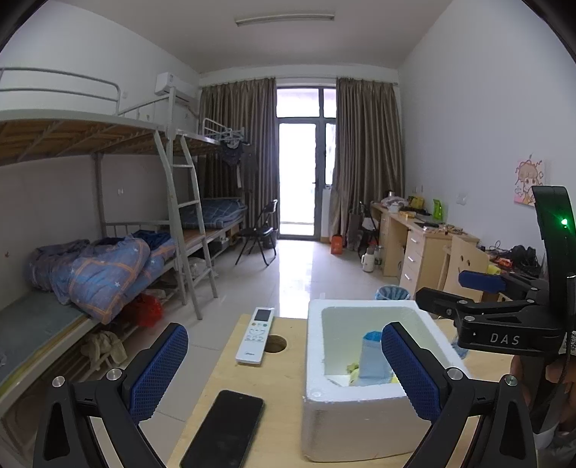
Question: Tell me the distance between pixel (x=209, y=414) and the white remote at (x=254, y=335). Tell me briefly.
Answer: About 0.7 ft.

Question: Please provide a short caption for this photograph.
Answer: Robot gripper in a dormitory room

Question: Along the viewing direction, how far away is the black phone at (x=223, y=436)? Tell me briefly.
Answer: Approximately 0.7 ft.

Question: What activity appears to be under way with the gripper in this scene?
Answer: Handling items on a tabletop

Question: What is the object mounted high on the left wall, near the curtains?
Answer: An air conditioner

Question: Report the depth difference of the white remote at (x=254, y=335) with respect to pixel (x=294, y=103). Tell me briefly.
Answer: Looks like -10.0 ft.

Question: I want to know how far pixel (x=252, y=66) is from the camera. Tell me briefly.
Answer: Approximately 10.6 ft.

